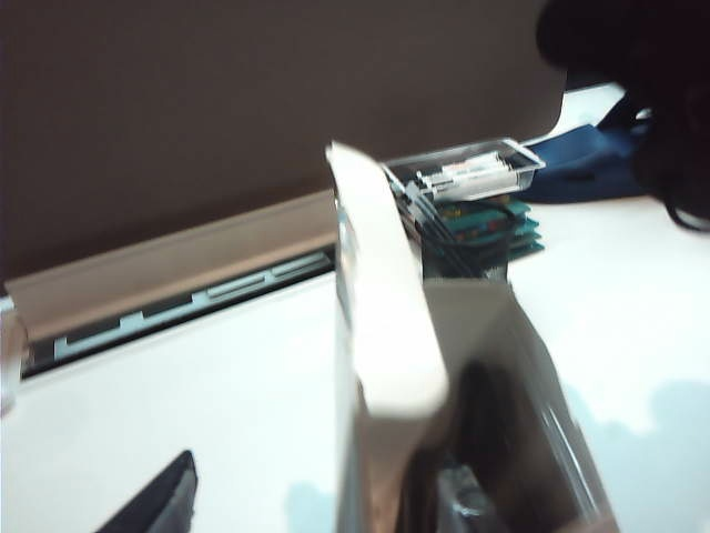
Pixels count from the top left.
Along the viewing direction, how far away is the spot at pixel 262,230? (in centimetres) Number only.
62.2
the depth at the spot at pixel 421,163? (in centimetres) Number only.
62.6
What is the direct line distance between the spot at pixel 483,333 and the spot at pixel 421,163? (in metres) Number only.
0.415
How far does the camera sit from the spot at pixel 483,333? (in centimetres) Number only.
24.4
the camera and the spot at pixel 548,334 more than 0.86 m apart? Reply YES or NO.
NO
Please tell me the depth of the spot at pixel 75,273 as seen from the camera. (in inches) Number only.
21.5
